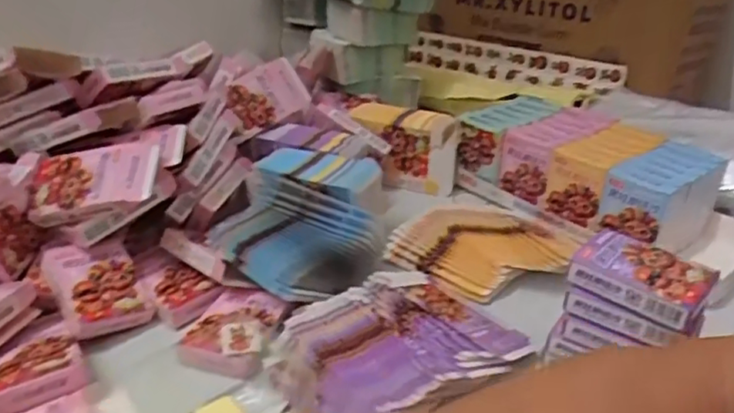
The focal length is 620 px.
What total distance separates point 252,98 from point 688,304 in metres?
0.538

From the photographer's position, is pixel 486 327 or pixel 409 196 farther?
pixel 409 196

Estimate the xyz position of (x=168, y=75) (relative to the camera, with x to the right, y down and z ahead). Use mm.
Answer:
(-223, -146, 703)

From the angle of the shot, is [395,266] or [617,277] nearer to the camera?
[617,277]

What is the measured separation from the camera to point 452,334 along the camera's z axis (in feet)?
1.630

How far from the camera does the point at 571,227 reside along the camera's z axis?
27.05 inches

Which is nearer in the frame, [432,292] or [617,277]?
[617,277]

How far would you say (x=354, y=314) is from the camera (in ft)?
1.665

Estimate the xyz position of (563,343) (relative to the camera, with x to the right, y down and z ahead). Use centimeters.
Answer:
(15.7, 10.9, 48.3)

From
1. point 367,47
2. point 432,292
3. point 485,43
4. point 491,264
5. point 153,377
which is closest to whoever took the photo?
point 153,377

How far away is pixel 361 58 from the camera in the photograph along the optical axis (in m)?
0.936

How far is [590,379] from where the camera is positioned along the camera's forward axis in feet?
0.942

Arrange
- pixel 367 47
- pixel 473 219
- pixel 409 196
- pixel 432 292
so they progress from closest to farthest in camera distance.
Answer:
pixel 432 292 < pixel 473 219 < pixel 409 196 < pixel 367 47

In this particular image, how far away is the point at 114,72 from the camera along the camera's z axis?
0.659m

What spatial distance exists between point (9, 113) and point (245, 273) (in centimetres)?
31.7

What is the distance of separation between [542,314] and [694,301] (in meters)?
0.226

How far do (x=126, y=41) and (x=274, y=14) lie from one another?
25.5 cm

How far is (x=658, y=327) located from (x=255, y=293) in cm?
33.9

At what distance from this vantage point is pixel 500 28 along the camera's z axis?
120.9cm

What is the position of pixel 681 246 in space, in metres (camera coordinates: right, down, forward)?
(0.358, 0.045, 0.691)

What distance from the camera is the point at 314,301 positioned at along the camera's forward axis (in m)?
0.550

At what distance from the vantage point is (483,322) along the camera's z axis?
1.757ft

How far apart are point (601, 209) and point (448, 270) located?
180mm
